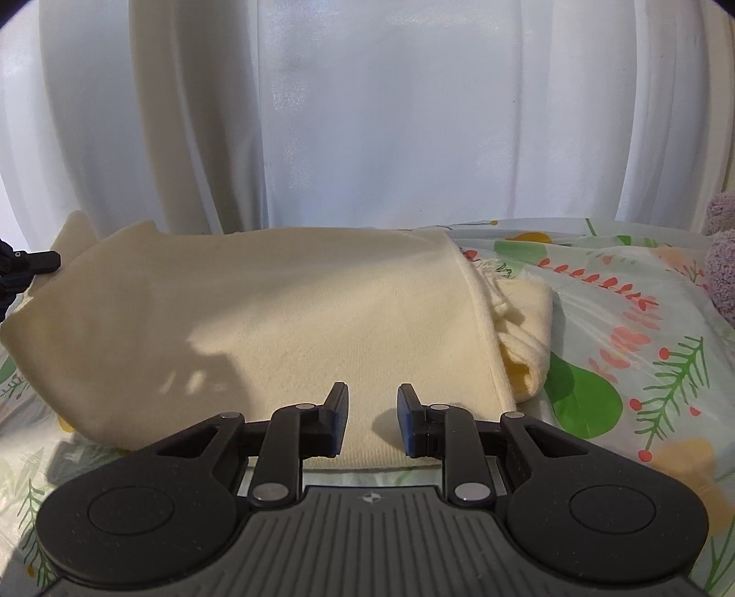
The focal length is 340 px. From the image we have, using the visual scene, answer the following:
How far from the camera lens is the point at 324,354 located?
218 mm

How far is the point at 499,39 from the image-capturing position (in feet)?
0.926

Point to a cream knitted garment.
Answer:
[275, 312]

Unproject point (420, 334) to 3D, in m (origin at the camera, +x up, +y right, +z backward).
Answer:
(-0.015, 0.032, -0.223)

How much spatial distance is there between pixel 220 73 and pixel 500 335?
410mm

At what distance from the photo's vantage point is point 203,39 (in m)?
0.269

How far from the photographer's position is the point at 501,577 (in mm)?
36

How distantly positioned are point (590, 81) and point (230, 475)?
0.501 meters

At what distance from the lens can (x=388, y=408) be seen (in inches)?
7.46

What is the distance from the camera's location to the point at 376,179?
41.6cm

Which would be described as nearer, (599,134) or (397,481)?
(397,481)

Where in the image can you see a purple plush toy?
(723, 257)

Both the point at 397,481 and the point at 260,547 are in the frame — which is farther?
the point at 397,481

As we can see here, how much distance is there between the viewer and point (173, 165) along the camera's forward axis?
358 millimetres

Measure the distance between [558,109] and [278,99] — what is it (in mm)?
343

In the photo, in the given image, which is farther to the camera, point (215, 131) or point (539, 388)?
point (215, 131)

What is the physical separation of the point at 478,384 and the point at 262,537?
0.166 m

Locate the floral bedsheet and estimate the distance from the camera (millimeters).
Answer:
(620, 321), 228 millimeters

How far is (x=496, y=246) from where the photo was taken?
1.112 ft

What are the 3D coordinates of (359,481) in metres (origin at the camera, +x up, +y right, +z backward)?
(-0.087, -0.006, -0.162)
